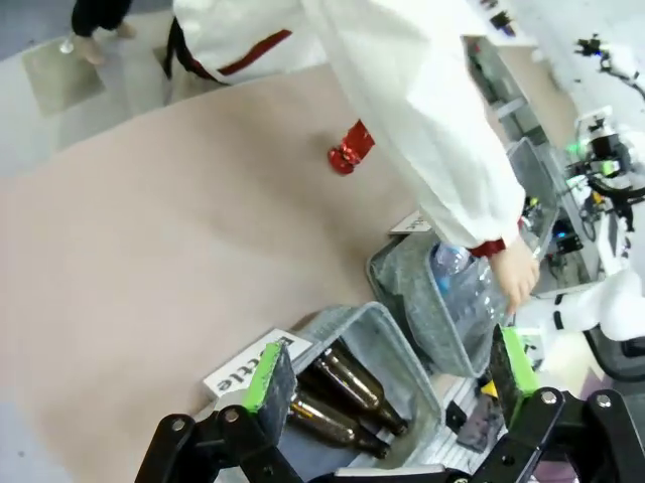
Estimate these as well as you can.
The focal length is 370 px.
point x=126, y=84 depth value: 124 centimeters
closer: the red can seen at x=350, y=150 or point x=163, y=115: point x=163, y=115
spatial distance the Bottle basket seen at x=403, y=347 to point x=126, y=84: 144 centimeters
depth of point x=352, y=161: 53 centimeters
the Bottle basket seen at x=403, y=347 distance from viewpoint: 45 centimeters
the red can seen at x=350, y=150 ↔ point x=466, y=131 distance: 23 centimeters
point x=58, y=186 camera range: 34 centimeters
